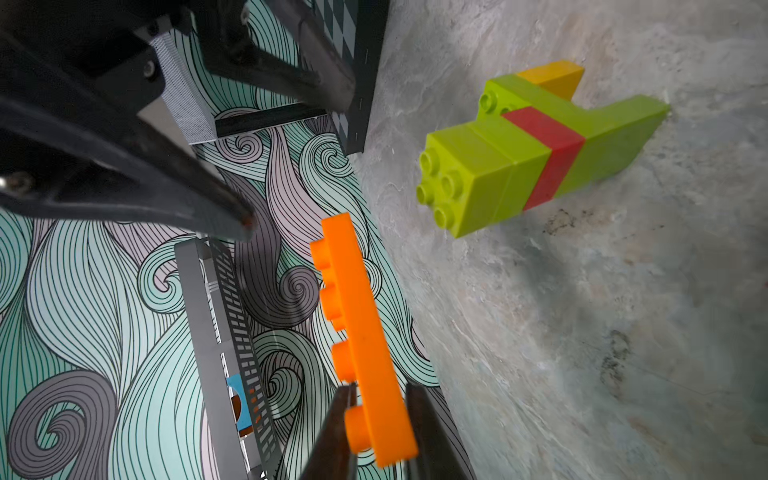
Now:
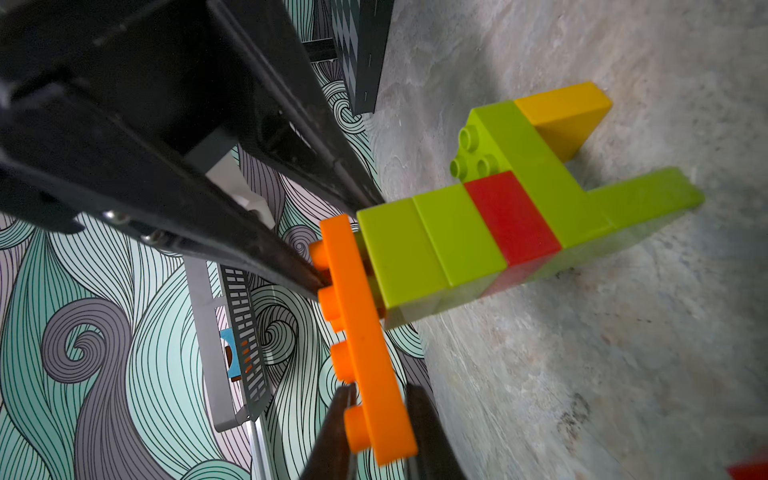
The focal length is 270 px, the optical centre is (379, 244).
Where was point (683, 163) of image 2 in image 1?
[656, 90]
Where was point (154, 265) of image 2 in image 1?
[145, 325]
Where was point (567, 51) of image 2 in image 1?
[547, 42]
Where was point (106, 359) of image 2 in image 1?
[85, 441]
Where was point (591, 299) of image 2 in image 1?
[607, 231]
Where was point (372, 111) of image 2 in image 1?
[361, 150]
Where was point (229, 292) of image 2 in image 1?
[234, 336]
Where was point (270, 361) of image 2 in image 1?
[276, 415]
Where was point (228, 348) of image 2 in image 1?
[236, 398]
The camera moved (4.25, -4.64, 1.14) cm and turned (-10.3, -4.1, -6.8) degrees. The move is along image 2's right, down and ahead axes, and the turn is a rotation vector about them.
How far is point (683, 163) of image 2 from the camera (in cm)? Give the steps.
Same point in image 1: (656, 90)
Lens distortion: small, but non-square pixels can throw off triangulation
Depth ~ 9.3 cm
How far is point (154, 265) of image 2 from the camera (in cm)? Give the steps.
Same point in image 1: (145, 325)
Lens distortion: small
Without the rotation = (145, 325) rotated by (10.3, 4.1, 6.8) degrees = (178, 247)
Parallax in x = 178 - 154 = 24 px
Pixels from centre = 178 - 379 = -201 px
Depth = (focal length * move right - pixels from centre * move ahead) / parallax = (270 * 4.25 - (-201) * 1.14) / 24 = (1147.5 - (-229.14)) / 24 = 1376.64 / 24 = 57.4 cm
